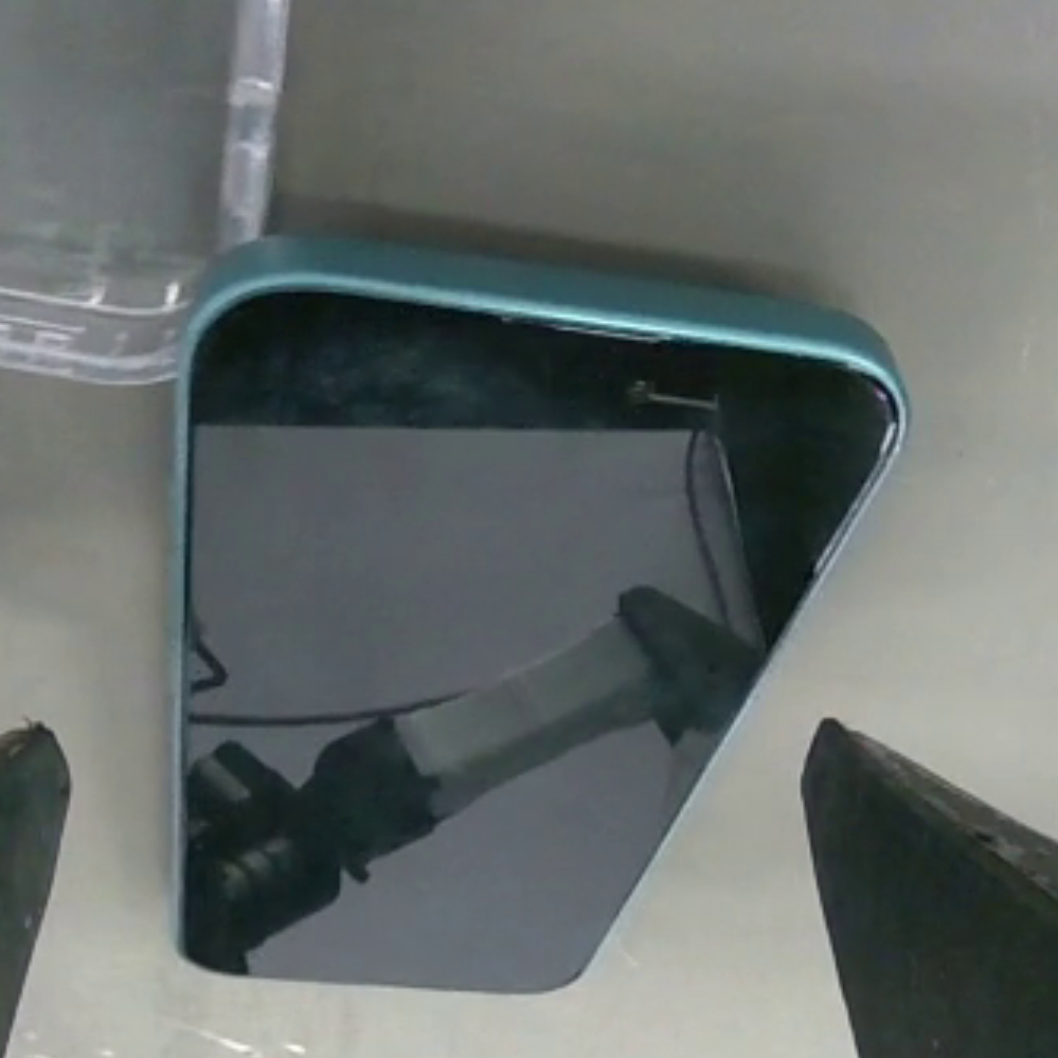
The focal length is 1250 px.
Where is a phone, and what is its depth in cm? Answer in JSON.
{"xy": [513, 516], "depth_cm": 13.9}
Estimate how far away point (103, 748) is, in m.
0.184
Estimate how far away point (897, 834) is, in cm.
11.9
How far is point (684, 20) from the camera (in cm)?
10.8
